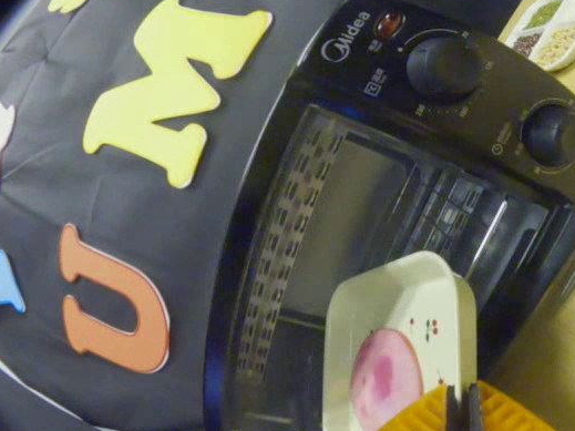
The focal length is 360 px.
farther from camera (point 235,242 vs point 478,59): point 235,242
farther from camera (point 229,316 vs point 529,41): point 529,41
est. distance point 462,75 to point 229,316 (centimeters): 17
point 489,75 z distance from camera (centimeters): 13
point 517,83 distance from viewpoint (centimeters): 13
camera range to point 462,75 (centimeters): 13
